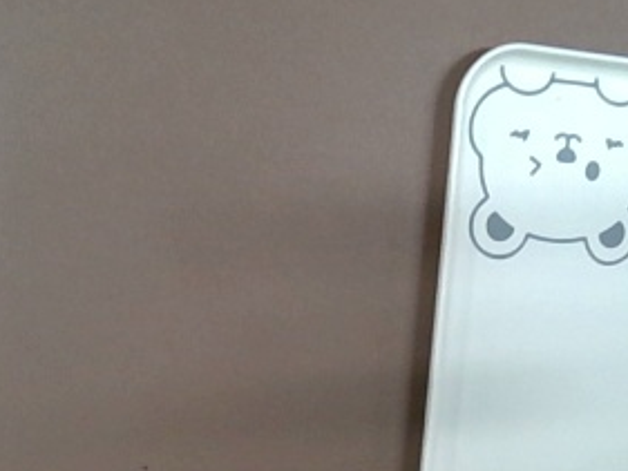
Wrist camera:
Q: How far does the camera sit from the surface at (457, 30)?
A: 46.3 centimeters.
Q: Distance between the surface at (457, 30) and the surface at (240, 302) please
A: 18.0 centimeters.
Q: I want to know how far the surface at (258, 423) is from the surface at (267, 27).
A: 20.0 centimeters.
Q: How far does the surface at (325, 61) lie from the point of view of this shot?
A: 44.9 centimeters.
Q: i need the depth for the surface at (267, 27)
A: 44.2 centimeters.
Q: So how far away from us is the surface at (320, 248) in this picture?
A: 45.4 centimeters.
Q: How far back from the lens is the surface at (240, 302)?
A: 44.7 centimeters.
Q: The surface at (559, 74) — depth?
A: 47.4 centimeters.
